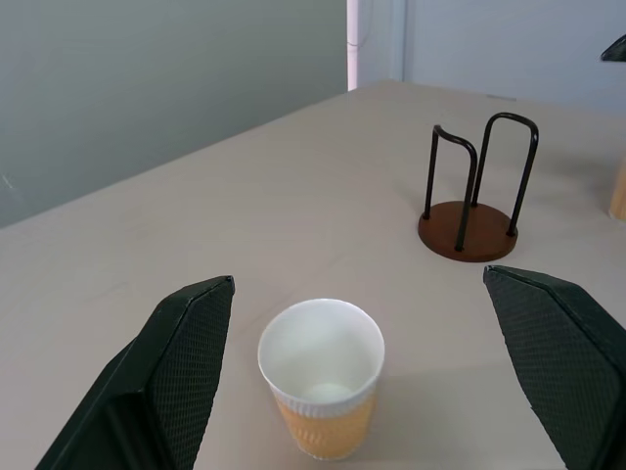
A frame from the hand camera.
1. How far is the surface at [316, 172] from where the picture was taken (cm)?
Roughly 53.8 centimeters from the viewpoint.
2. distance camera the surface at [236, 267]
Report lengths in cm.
I'd say 39.0 centimeters.
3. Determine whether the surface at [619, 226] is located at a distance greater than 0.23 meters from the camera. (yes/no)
Yes
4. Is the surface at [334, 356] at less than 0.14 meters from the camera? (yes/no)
No
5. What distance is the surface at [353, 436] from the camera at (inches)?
Roughly 8.9 inches.
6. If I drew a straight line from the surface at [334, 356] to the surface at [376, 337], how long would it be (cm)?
~4.4 centimeters
